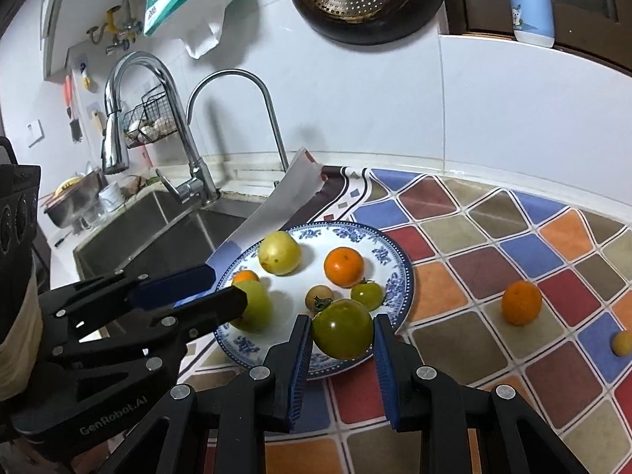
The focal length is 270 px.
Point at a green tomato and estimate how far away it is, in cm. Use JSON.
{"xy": [343, 329], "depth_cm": 10.6}
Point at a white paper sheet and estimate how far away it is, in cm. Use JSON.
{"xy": [277, 210], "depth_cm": 38.8}
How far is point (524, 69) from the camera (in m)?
0.22
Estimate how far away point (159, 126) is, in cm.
54.0
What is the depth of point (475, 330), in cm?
21.5
